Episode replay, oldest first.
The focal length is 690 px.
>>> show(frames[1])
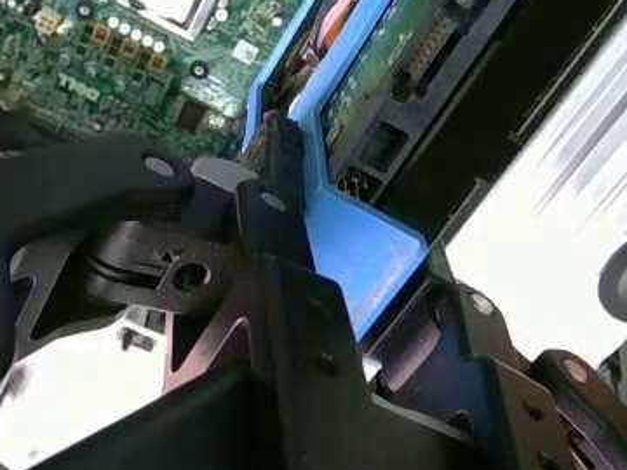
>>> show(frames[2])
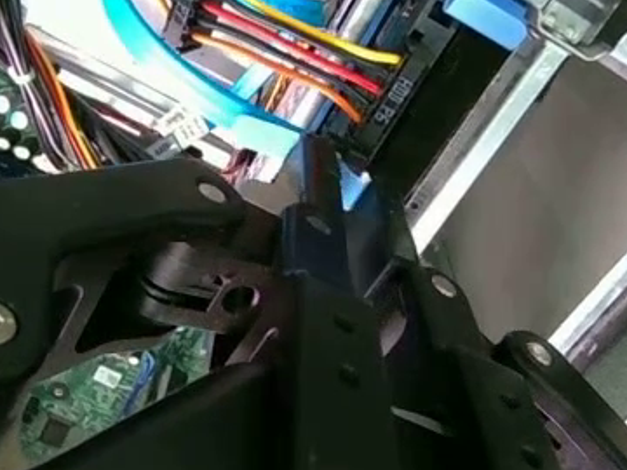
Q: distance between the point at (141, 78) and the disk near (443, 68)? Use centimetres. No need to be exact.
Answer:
19 cm
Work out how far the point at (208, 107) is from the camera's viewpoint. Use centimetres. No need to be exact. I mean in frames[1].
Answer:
43 cm
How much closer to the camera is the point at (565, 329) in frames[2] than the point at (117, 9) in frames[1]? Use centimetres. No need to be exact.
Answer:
24 cm
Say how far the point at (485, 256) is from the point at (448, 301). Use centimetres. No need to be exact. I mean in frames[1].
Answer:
41 cm
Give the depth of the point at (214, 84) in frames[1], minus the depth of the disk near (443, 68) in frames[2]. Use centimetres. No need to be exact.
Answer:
27 cm
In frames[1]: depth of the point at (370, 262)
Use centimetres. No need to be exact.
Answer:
13 cm
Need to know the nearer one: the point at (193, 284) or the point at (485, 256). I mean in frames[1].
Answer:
The point at (193, 284)
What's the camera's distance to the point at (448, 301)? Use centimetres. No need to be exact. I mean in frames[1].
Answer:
13 cm
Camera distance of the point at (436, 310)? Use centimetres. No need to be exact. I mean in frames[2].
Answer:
12 cm
